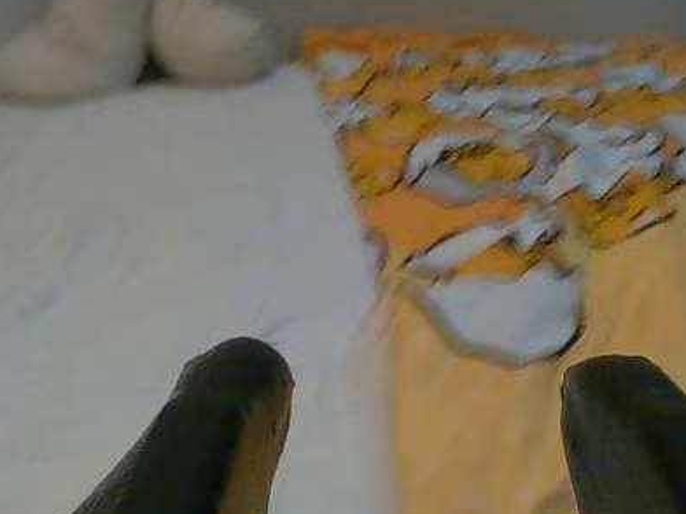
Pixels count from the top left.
point (634, 343) z-depth	426 millimeters
which farther point (126, 222) or point (541, 294)	point (126, 222)
camera-to-point (277, 409) distance	96 millimeters
point (478, 299) depth estimate	455 millimeters
lens-to-point (385, 369) distance	456 millimeters
point (175, 247) distance to camera	644 millimeters
distance between point (277, 409) and point (541, 294)	393 millimeters
